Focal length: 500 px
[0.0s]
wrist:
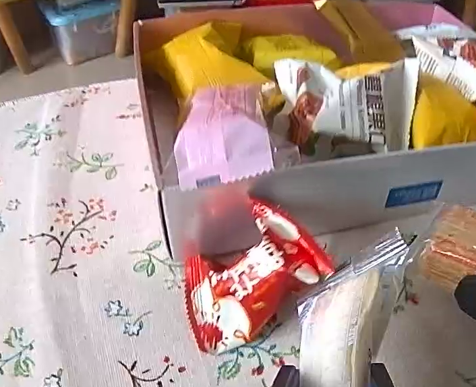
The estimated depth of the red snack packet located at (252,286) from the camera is twenty centimetres.
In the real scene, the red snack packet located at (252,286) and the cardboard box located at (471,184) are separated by fourteen centimetres, point to point.
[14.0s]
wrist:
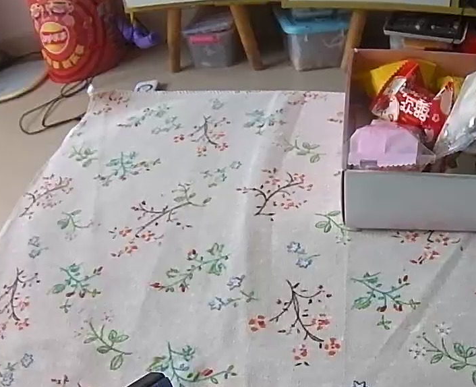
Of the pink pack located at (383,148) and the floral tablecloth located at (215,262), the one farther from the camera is the floral tablecloth.
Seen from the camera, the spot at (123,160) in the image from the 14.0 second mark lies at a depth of forty-three centimetres.
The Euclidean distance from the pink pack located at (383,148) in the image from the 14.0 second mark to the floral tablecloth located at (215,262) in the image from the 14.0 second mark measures thirteen centimetres.
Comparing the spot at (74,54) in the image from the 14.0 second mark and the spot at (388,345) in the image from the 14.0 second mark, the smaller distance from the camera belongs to the spot at (388,345) in the image from the 14.0 second mark.
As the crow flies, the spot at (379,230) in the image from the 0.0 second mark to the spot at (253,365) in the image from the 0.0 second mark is ten centimetres.
